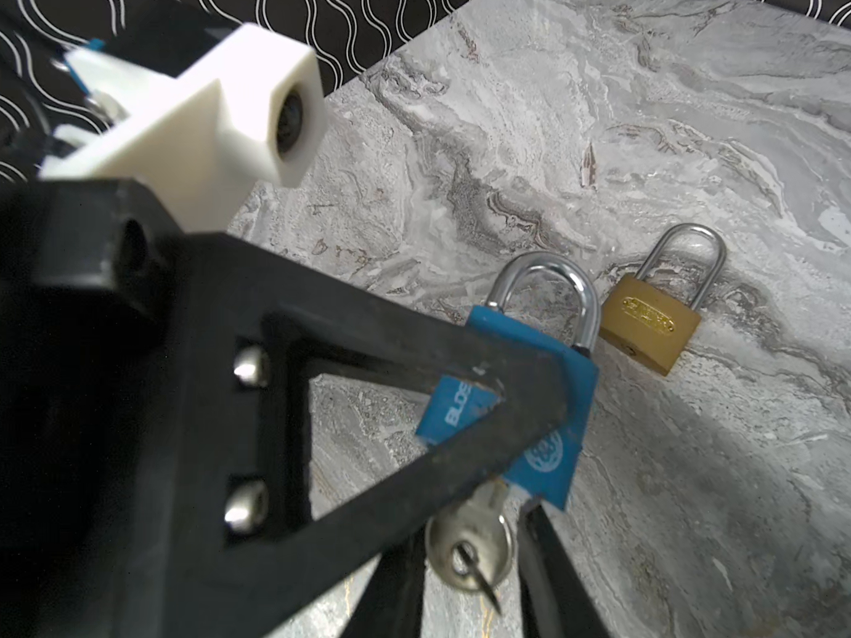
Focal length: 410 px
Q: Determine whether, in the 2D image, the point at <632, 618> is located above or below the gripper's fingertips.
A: below
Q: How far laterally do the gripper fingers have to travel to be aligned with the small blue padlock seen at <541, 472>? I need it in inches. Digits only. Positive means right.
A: +0.6
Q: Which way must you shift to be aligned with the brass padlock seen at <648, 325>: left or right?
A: right
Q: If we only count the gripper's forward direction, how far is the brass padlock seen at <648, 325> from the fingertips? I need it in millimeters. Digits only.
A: 171
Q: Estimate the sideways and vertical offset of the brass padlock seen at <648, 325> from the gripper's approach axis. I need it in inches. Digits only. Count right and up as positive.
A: (+4.7, -2.1)
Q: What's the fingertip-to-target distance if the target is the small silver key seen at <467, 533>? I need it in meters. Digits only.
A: 0.007
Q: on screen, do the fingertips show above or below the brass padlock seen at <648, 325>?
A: below
